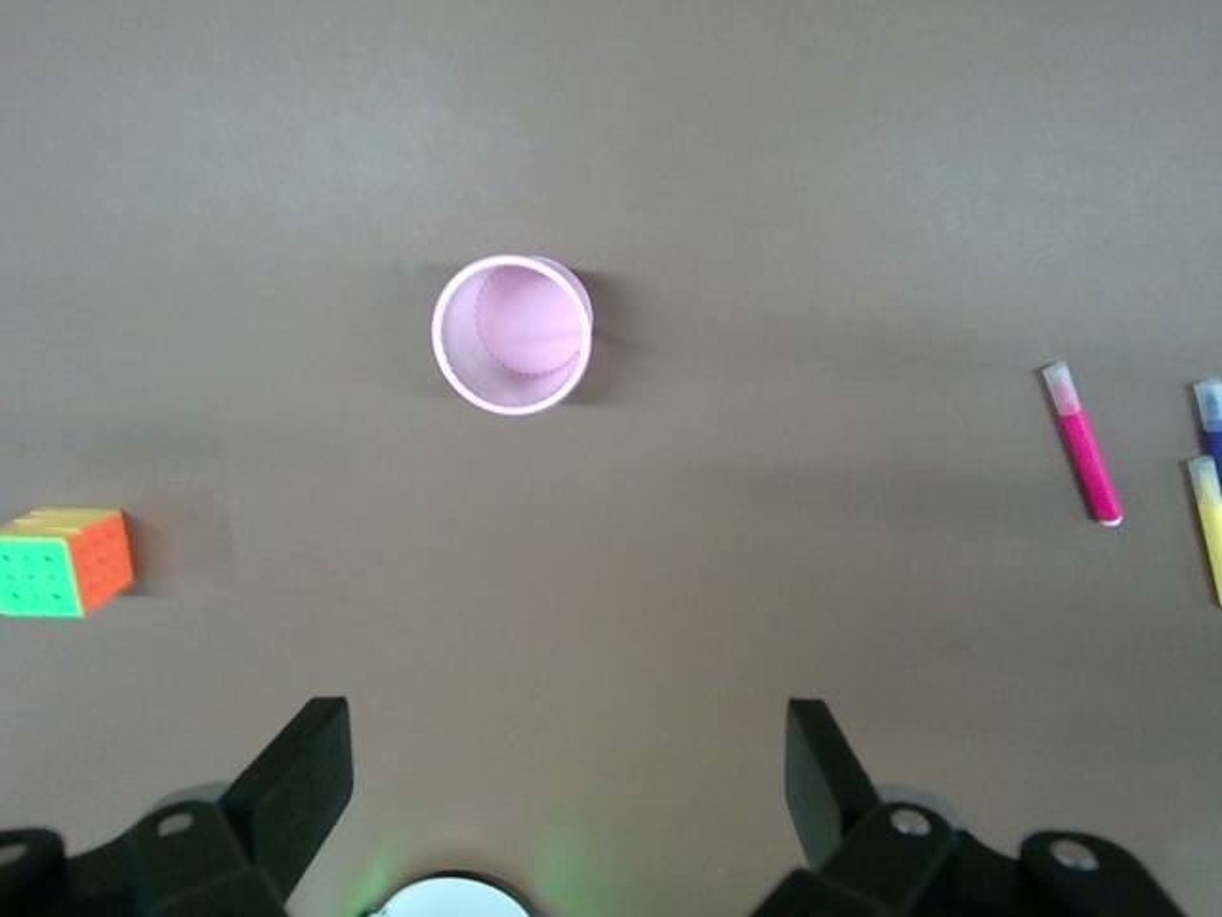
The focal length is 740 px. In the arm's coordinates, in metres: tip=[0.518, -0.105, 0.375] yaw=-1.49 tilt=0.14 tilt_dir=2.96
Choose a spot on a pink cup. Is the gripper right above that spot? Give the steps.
Pink cup: at (516, 316)
Going straight down, the gripper lands at: (620, 434)
Error right in the image ≈ -0.069 m
Error up in the image ≈ 0.085 m
Image right, in the arm's axes = (cos(yaw), sin(yaw)) = (cos(-1.49), sin(-1.49)) = (0.081, -0.997)
Image up, in the arm's axes = (-sin(yaw), cos(yaw)) = (0.997, 0.081)
Move = error right · image right + error up · image up = -0.069 · (0.081, -0.997) + 0.085 · (0.997, 0.081) = (0.079, 0.076) m
New position = tip + move = (0.518, -0.105) + (0.079, 0.076) = (0.597, -0.029) m
Length of the move = √(0.079² + 0.076²) = 0.110 m
Lined up (within 0.02 m)? 0.110 ≥ 0.02, so no
